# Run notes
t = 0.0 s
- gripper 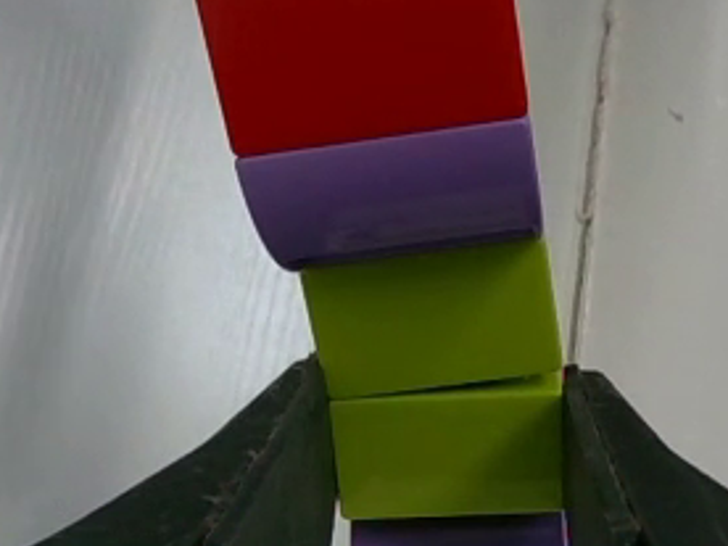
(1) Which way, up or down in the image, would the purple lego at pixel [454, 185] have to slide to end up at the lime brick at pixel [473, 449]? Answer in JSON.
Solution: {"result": "down"}
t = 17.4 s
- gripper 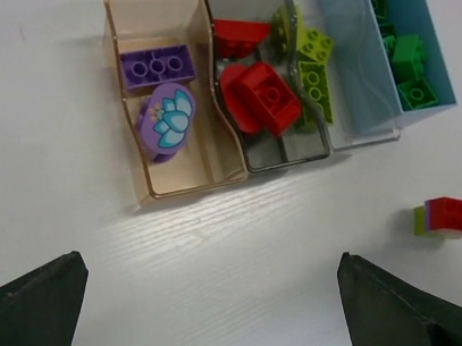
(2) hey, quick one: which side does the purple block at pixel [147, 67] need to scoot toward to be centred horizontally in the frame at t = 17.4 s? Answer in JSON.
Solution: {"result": "right"}
